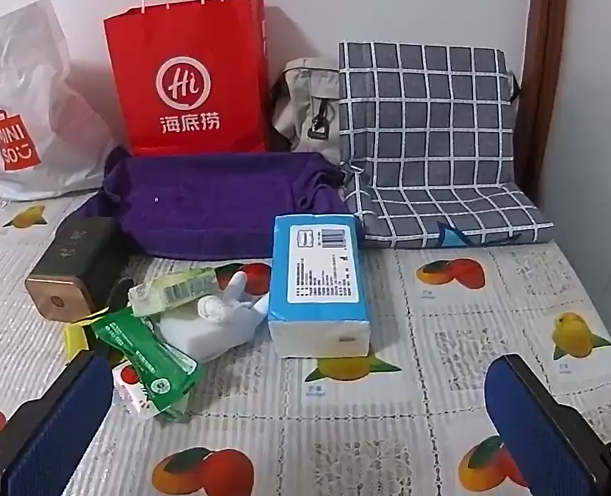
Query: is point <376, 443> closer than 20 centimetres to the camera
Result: Nope.
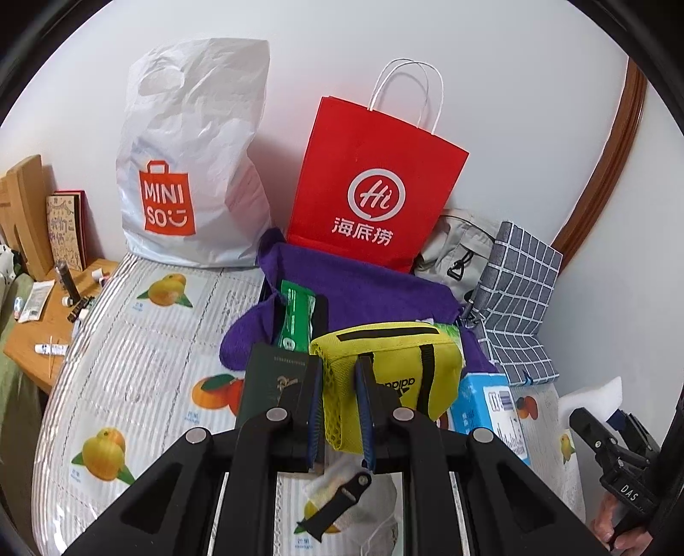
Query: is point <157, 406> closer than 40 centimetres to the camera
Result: Yep.
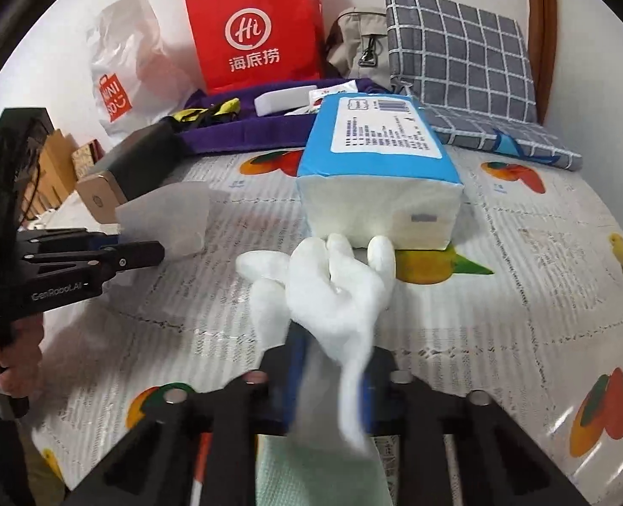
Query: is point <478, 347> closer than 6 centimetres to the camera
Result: Nope.
